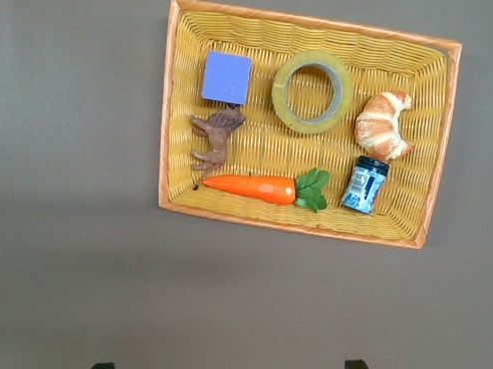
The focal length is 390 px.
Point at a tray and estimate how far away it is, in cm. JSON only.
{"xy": [176, 104], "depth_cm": 54.3}
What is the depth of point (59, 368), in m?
0.676
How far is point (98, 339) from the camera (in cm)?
66.3
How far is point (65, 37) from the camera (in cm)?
57.4
